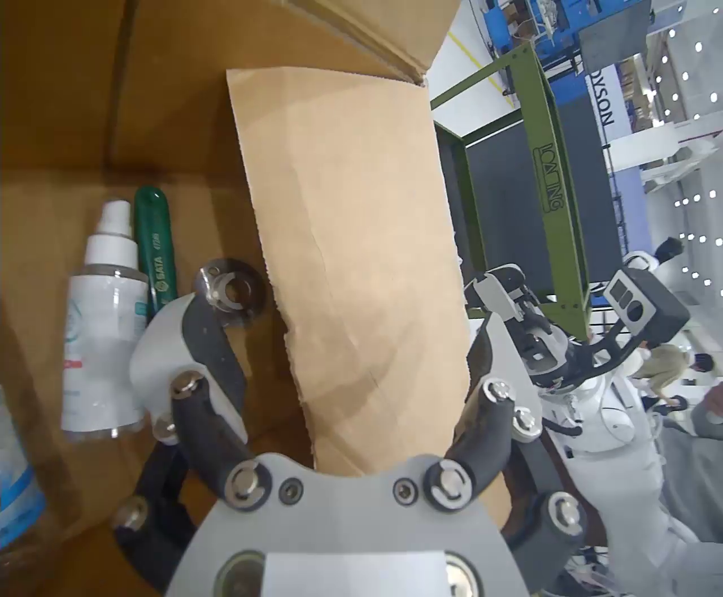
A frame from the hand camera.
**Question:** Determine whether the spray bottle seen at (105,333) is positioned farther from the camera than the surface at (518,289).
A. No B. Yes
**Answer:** A.

